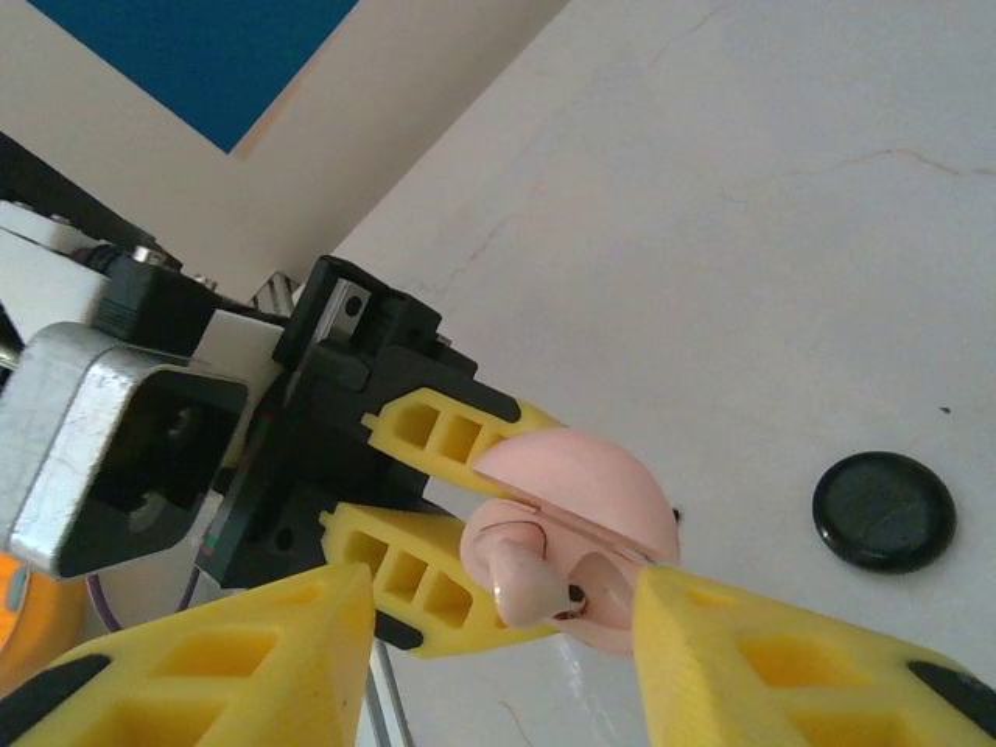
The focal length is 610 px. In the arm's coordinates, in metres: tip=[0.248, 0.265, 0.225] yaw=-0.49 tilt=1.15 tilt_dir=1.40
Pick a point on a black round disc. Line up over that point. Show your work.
Black round disc: at (883, 509)
Going straight down, the gripper lands at: (614, 632)
Gap right in the picture ≈ 0.048 m
Gap up in the picture ≈ 0.064 m
Picture right, in the arm's axes = (cos(yaw), sin(yaw)) = (cos(-0.49), sin(-0.49)) = (0.882, -0.471)
Picture up, in the arm's axes = (-sin(yaw), cos(yaw)) = (0.471, 0.882)
Move = gap right · picture right + gap up · picture up = 0.048 · (0.882, -0.471) + 0.064 · (0.471, 0.882) = (0.072, 0.034) m
New position = tip + move = (0.248, 0.265) + (0.072, 0.034) = (0.320, 0.299) m
Length of the move = √(0.072² + 0.034²) = 0.080 m
Lined up already (within 0.02 m)? 0.080 ≥ 0.02, so no
